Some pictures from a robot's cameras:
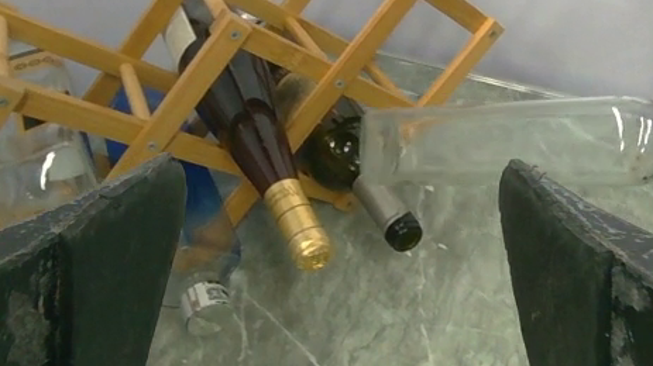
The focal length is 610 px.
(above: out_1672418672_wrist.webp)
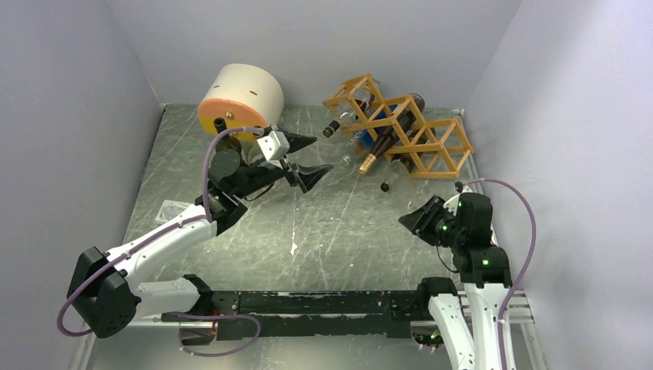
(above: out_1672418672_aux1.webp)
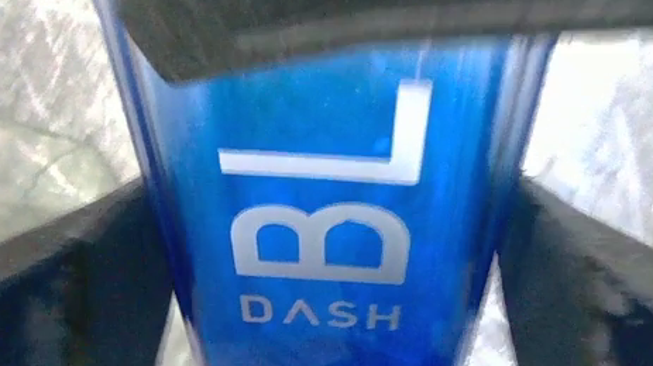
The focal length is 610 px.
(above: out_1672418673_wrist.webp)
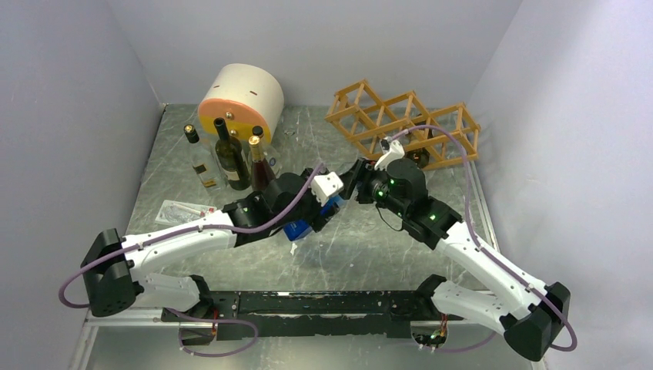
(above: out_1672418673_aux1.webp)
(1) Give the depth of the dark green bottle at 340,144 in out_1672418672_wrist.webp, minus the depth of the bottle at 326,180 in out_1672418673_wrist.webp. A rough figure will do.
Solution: 44 centimeters.
